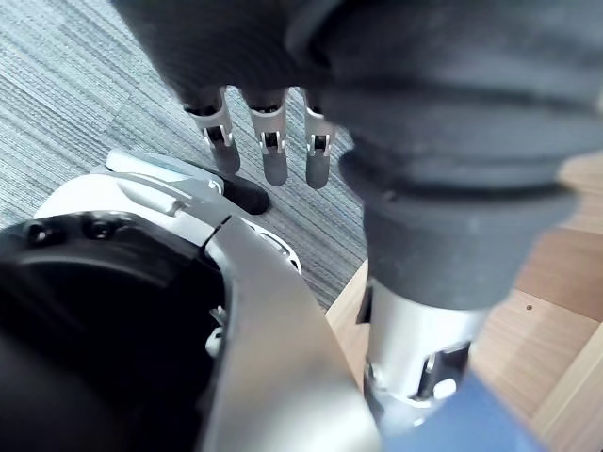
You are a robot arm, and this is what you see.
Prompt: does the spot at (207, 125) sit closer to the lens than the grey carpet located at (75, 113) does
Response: Yes

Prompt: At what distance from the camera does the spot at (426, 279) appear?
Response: 0.048 metres

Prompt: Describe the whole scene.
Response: A robotic hand with dark grey, ribbed coverings and pale metallic finger joints fills much of the view. Below it are a streaked carpet, white and black robot parts, and a wooden surface to the right. A blurry blue shape sits at the bottom edge.

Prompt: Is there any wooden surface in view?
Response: Yes, there is a light brown wooden surface on the right side.

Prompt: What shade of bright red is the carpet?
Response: The carpet isn't red; it is a bluish grey.

